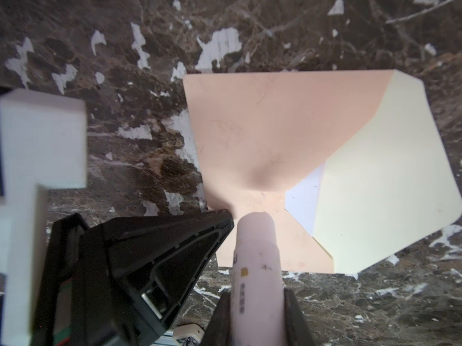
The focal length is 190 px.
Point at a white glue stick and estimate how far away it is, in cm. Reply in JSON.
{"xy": [257, 327], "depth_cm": 7.1}
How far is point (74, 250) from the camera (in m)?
0.113
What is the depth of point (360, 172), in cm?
13.0
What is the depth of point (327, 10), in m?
0.093
